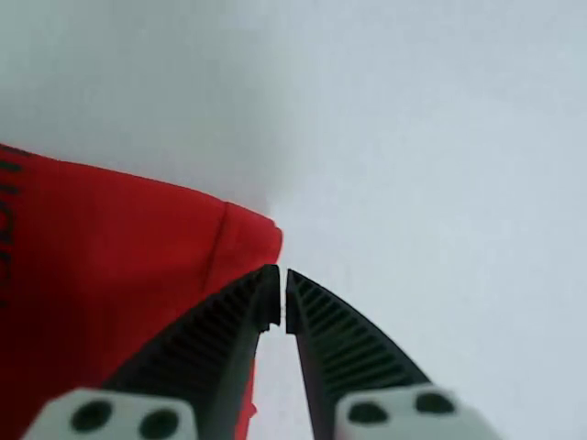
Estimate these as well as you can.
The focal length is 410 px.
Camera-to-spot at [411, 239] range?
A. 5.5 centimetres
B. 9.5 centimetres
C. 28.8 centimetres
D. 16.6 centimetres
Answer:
D
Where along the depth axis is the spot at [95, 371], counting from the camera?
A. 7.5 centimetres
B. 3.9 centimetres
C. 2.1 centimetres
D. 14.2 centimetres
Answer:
D
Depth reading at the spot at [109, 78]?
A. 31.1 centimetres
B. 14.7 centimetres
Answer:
B
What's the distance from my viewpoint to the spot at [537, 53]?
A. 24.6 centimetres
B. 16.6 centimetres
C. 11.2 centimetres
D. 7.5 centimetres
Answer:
B
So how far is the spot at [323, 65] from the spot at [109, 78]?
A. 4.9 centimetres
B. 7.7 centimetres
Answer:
B
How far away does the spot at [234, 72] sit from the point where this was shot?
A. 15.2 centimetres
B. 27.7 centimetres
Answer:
A
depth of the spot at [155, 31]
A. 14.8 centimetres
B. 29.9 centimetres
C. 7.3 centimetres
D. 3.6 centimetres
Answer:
A
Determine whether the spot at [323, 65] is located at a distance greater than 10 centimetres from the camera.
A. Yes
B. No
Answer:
A
